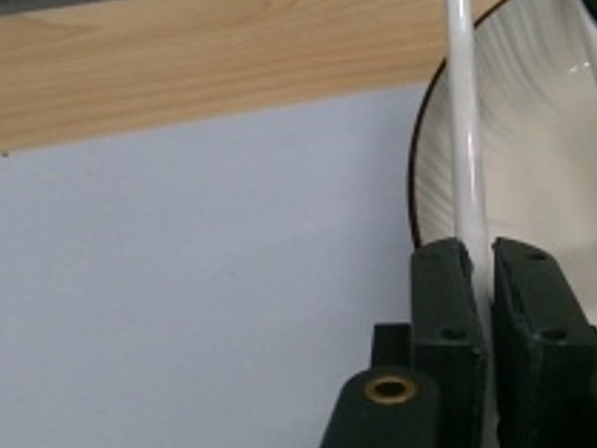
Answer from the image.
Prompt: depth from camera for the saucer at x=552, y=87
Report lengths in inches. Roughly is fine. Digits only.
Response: 7

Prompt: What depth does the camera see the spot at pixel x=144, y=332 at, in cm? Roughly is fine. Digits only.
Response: 17

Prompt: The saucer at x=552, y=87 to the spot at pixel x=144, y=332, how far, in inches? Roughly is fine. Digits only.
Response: 5

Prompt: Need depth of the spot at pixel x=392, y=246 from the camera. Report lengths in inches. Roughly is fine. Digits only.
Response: 7

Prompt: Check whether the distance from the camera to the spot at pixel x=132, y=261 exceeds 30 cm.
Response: No

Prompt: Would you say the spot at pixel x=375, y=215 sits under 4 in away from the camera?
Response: No

